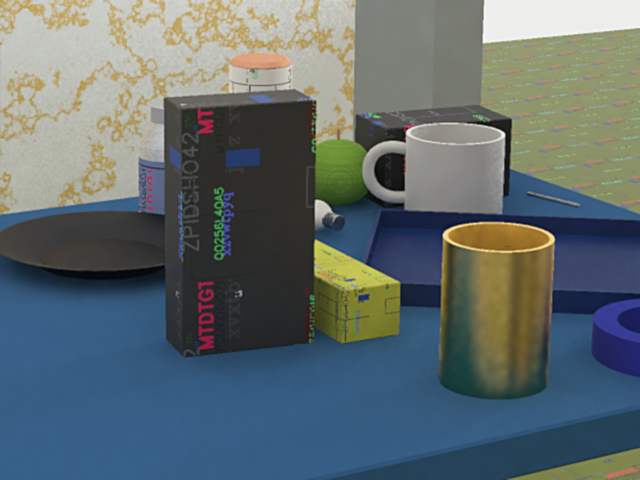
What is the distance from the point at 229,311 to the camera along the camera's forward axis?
131.6 centimetres

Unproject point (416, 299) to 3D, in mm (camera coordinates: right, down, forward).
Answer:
(71, 44, 1427)

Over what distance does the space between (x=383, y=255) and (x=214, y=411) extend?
0.36 metres

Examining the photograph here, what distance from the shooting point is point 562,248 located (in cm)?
157.3

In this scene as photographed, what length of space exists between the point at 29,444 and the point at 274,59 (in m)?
0.58

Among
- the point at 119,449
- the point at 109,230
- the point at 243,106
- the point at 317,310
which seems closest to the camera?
the point at 119,449

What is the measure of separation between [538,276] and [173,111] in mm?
264

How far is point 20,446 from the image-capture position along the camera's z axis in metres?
1.16

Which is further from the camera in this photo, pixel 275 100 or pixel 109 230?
pixel 109 230

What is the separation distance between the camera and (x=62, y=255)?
1532 mm

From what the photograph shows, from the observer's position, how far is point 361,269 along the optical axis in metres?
1.38

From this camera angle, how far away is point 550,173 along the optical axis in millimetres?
5204

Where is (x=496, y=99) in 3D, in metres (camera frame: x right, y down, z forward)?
(0.559, -0.445, 6.148)

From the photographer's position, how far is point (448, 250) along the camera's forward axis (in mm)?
1238

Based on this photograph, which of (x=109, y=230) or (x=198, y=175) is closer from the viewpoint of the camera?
(x=198, y=175)

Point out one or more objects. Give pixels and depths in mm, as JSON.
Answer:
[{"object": "plate", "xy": [89, 244], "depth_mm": 1564}, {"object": "bulb", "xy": [327, 218], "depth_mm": 1604}]

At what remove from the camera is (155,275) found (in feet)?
4.91

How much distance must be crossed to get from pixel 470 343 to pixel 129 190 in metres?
0.81
